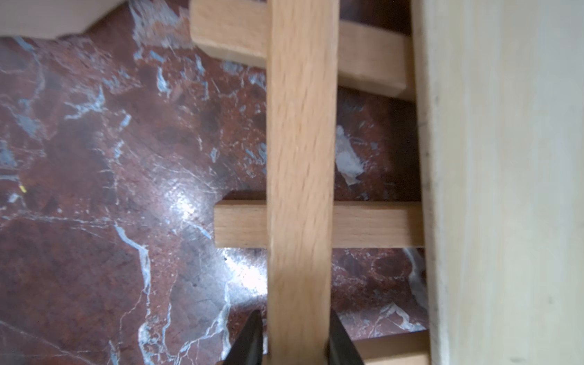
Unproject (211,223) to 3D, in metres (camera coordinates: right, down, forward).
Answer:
(-0.041, 0.020, 0.119)

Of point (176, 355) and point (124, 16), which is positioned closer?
point (124, 16)

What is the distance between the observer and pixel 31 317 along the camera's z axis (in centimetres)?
12.3

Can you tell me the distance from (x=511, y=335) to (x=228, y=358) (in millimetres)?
108

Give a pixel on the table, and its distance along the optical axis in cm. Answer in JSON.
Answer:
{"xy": [69, 199], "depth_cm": 11.3}

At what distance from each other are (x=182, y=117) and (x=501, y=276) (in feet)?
0.48

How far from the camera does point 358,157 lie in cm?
11.8

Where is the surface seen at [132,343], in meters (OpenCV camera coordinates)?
(-0.090, 0.085, 0.129)

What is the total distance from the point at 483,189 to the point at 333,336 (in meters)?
0.07

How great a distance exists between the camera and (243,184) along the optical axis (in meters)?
0.12

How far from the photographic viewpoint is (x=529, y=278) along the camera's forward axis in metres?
0.09

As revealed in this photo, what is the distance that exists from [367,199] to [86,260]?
0.489ft

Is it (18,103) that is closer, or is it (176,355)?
(18,103)

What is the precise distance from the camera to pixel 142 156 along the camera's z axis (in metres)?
0.11

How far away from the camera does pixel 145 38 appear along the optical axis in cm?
10.4

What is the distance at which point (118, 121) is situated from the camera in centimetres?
10.9

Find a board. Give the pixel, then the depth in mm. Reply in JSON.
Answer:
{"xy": [523, 161], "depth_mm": 82}

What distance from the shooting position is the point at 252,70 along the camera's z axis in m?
0.11

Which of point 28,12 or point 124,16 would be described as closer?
point 28,12
